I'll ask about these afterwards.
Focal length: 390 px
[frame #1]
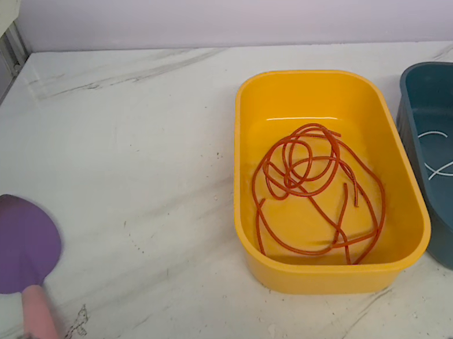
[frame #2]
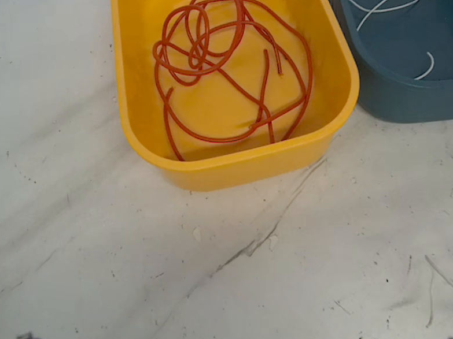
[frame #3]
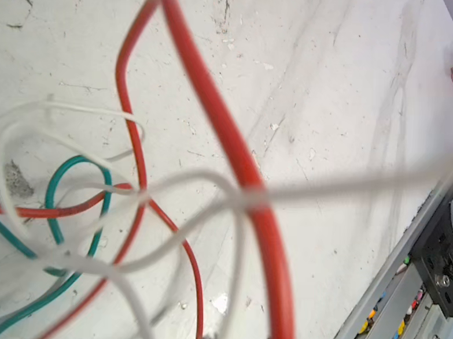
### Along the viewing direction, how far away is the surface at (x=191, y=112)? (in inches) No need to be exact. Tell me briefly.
That's 10 inches.

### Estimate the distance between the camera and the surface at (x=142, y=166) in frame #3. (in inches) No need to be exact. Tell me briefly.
9 inches or so.

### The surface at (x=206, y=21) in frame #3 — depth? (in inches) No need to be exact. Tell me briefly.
Maybe 11 inches.

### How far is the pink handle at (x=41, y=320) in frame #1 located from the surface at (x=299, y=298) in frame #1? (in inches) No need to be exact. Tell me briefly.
Estimated: 8 inches.

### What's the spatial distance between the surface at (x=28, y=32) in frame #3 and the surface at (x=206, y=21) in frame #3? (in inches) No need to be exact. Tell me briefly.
Looks like 5 inches.

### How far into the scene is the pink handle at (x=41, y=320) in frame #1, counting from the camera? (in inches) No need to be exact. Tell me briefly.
Approximately 13 inches.

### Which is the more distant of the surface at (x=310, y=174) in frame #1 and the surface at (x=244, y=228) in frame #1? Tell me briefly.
The surface at (x=310, y=174) in frame #1 is the farther one.

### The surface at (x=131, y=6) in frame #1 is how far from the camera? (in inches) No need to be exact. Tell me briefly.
Around 24 inches.

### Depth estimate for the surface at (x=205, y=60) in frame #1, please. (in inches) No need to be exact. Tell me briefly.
I'd estimate 23 inches.

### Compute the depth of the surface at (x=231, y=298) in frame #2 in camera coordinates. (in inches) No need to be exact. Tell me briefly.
The depth is 11 inches.

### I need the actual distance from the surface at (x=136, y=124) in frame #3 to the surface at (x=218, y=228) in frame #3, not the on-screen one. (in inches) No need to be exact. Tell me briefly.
The distance is about 3 inches.

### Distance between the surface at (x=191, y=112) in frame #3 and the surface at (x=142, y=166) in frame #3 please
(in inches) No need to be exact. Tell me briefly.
~2 inches

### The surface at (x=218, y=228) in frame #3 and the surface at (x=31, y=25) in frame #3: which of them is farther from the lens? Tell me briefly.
That's the surface at (x=218, y=228) in frame #3.

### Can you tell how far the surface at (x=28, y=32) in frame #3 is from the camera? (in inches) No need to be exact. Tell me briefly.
I'd say 8 inches.

